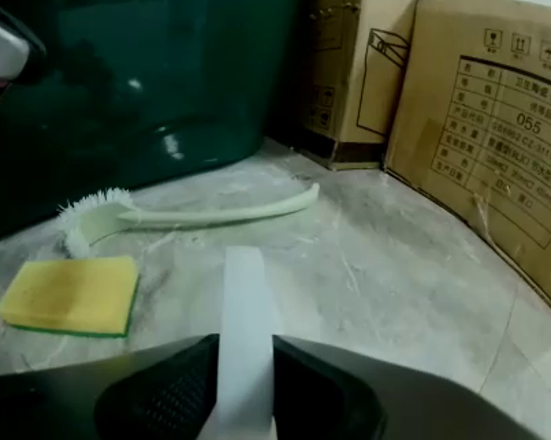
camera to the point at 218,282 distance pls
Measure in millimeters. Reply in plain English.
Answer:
The depth of the point at 218,282 is 195 millimeters.
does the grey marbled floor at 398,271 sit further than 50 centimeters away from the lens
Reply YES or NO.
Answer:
NO.
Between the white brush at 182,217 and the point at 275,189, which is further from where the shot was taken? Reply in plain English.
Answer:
For the point at 275,189 versus the white brush at 182,217, the deeper object is the point at 275,189.
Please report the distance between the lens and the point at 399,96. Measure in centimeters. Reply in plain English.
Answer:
The point at 399,96 lies at roughly 44.6 centimeters from the camera.
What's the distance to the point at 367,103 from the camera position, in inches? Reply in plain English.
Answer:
From the lens, the point at 367,103 is about 16.6 inches away.
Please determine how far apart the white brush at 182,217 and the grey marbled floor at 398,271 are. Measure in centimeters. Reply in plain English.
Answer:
The segment joining the white brush at 182,217 and the grey marbled floor at 398,271 has a length of 27.2 centimeters.
